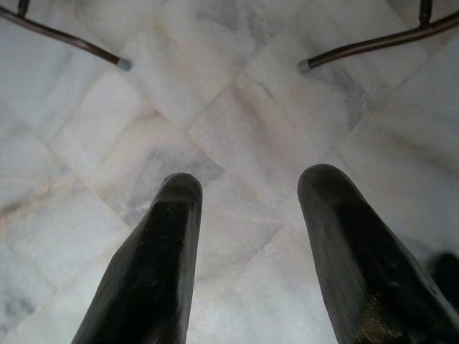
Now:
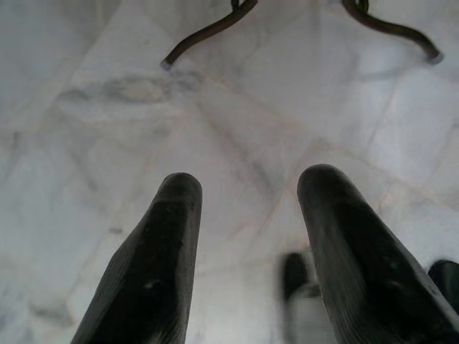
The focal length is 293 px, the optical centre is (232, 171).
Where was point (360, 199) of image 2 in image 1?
on the gripper
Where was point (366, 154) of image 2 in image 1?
hidden
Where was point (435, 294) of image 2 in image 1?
on the gripper
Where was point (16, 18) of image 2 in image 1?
out of view
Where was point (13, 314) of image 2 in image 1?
out of view
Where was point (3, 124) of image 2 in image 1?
out of view
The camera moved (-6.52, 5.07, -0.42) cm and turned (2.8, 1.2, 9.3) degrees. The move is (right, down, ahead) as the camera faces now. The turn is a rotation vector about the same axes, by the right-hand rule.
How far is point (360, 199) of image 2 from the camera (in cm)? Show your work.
In image 1: it moves with the camera, so can't triangulate
Depth ≈ 8.1 cm
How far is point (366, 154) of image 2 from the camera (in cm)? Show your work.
In image 1: hidden, so can't triangulate
Depth ≈ 63.5 cm
